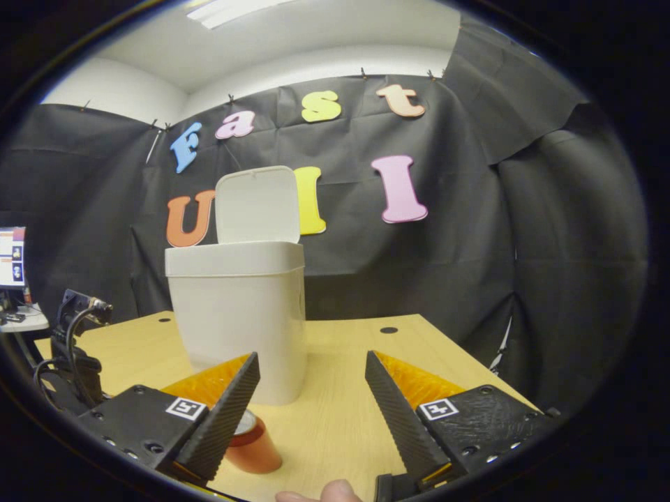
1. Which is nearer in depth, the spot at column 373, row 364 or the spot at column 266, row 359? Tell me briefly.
That would be the spot at column 373, row 364.
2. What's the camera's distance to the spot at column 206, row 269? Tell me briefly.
It's 25.1 centimeters away.
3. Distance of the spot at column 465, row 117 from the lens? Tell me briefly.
About 68.0 centimeters from the camera.
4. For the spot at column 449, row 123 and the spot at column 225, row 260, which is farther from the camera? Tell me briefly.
The spot at column 449, row 123 is more distant.
